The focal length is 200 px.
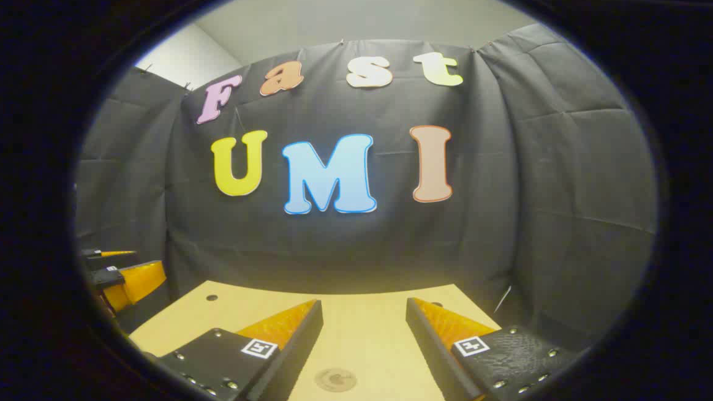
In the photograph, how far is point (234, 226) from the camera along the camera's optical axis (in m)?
0.759

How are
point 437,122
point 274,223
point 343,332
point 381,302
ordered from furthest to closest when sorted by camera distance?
point 274,223 → point 437,122 → point 381,302 → point 343,332

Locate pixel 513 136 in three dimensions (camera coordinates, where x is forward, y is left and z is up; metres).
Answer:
(0.598, -0.621, 0.324)

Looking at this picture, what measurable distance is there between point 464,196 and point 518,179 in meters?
0.268

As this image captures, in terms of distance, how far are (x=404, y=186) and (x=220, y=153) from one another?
32.17 inches

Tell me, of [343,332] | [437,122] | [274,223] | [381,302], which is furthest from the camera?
[274,223]

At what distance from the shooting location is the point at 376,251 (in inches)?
27.17

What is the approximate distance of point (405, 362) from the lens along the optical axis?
0.865 feet

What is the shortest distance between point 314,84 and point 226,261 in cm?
97.4

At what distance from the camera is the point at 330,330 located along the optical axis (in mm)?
418

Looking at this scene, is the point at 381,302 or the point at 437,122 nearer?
the point at 381,302

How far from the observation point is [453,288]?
0.557 metres

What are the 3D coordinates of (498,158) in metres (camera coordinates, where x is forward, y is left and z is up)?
(0.617, -0.530, 0.200)

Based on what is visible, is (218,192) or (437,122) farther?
(218,192)

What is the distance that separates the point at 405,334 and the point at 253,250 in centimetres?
69.2

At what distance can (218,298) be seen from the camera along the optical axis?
605 mm

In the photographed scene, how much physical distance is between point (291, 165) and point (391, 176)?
0.361 meters

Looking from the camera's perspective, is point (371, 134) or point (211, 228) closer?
point (371, 134)

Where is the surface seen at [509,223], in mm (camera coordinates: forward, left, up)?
(627, -602, -78)

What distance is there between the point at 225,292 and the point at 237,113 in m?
0.926

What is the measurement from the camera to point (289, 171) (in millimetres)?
715

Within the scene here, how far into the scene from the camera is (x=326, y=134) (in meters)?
0.691

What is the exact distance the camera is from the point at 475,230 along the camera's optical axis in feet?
2.133
